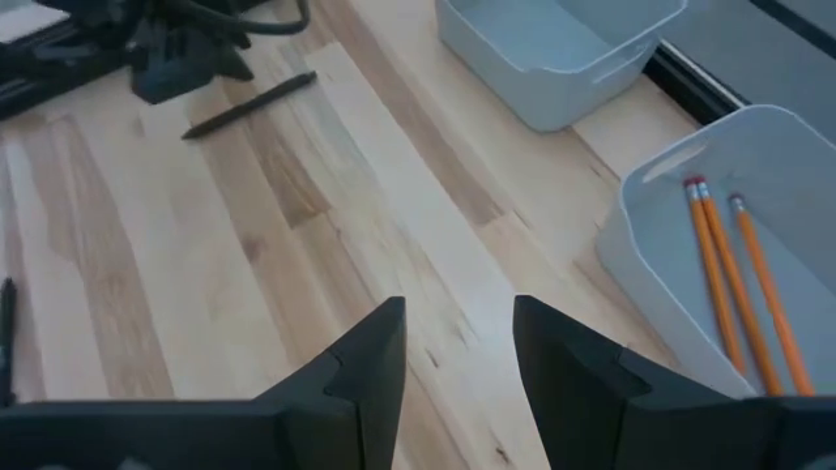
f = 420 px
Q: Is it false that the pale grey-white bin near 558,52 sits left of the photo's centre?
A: Yes.
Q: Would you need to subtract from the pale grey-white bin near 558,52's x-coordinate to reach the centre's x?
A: Yes.
